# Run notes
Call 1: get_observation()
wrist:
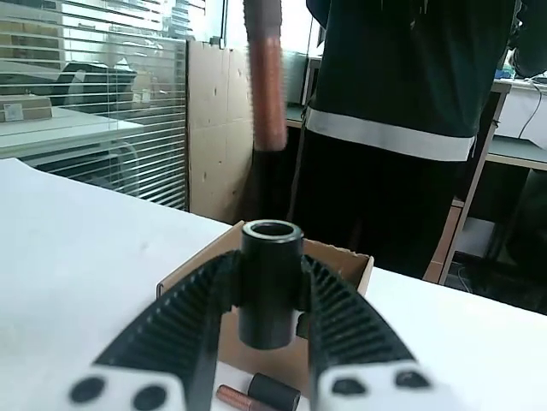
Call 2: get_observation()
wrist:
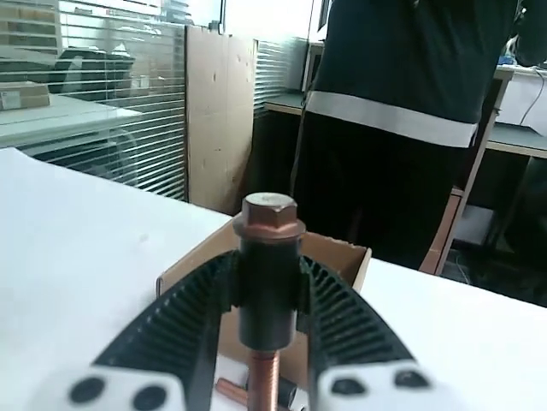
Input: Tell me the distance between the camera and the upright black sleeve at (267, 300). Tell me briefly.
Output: Roughly 12.8 cm from the viewpoint.
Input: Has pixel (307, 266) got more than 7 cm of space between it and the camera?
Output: yes
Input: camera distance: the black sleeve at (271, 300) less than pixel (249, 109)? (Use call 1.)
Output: yes
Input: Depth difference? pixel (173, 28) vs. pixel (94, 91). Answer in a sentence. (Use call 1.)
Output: It's 16.7 cm deeper.
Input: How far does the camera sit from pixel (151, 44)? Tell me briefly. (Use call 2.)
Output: Estimated at 105.1 cm.
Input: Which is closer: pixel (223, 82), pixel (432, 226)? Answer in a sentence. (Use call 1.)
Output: Pixel (432, 226) is the nearer one.
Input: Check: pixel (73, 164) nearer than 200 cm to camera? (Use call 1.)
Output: yes
